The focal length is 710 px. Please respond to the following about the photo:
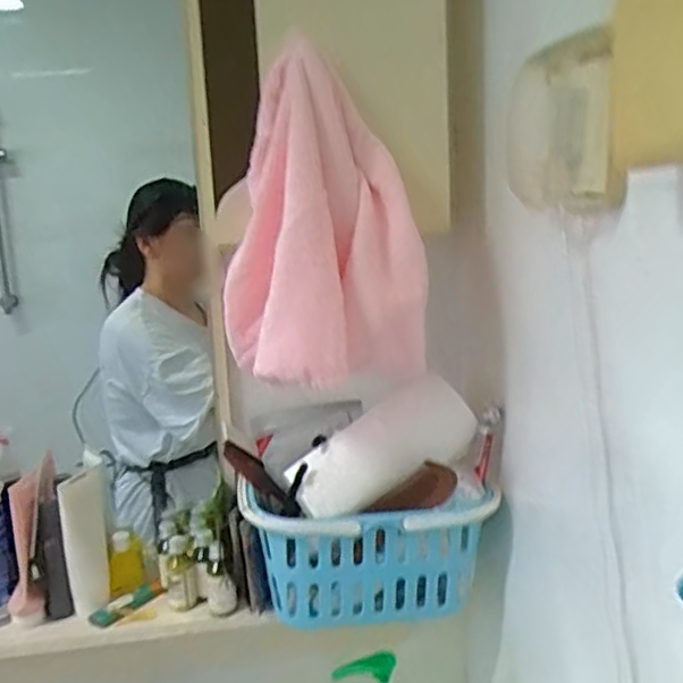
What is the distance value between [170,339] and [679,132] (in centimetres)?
114.5

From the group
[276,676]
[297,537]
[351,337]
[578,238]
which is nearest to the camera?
[578,238]

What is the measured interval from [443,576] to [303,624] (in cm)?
14.3

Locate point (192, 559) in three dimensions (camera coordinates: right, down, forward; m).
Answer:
(-0.156, 0.228, 0.745)

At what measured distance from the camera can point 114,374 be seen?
1439mm

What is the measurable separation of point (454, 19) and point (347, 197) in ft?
0.86

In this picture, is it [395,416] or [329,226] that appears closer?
[329,226]

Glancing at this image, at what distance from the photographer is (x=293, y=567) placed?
673 mm

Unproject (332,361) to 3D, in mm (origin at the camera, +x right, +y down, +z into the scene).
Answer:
(-7, 16, 565)

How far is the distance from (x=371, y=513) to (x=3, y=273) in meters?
1.81

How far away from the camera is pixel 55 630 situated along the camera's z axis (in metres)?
0.71

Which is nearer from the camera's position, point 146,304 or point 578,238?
point 578,238

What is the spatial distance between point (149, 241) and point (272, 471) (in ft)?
2.65

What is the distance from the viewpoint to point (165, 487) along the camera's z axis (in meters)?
1.52

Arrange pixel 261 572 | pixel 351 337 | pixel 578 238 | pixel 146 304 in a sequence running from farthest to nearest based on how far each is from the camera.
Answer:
1. pixel 146 304
2. pixel 261 572
3. pixel 351 337
4. pixel 578 238

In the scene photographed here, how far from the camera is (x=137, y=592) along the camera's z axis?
747 mm

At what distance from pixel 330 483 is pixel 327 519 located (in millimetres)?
36

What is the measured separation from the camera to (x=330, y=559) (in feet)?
2.19

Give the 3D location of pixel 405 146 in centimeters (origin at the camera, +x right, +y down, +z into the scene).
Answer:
(5.8, -17.6, 64.6)

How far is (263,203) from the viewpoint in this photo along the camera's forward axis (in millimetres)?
595

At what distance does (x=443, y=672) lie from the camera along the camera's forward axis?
87.1 centimetres

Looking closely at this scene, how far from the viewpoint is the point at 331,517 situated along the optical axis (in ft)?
2.13
